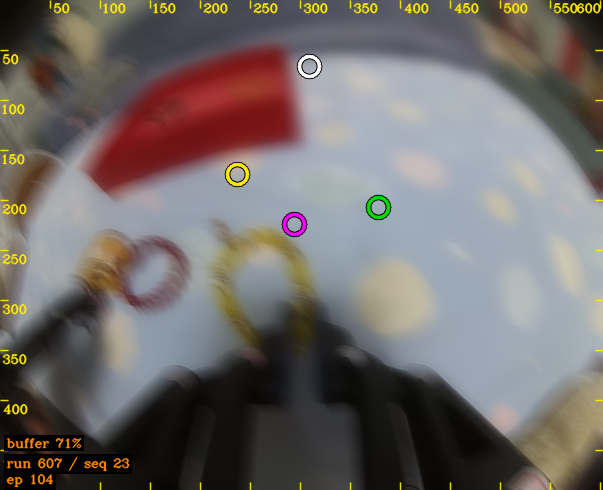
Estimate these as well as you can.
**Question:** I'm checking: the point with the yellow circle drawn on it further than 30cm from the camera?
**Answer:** No.

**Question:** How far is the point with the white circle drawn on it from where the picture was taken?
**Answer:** 30.5cm.

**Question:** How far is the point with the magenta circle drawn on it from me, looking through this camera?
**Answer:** 15.2cm.

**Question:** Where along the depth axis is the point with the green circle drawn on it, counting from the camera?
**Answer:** 15.2cm.

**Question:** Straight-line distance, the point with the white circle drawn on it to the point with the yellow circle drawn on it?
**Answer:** 29.0cm.

